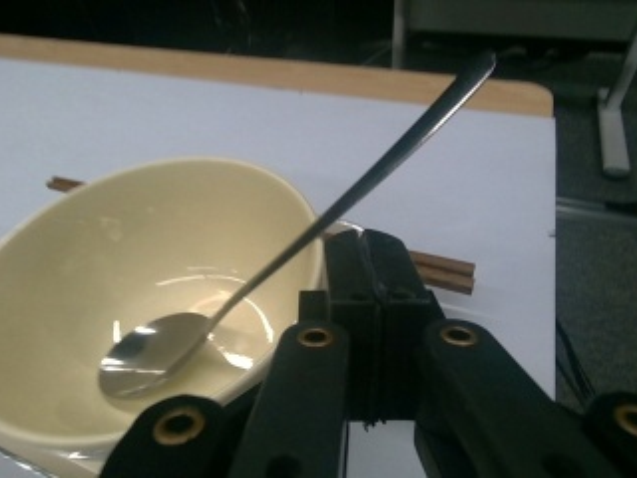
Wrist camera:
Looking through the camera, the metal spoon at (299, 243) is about 5.7 inches away.
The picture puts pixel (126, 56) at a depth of 20.2 inches.
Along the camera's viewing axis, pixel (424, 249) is 9.3 inches out.
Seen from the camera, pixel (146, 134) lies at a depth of 13.5 inches.
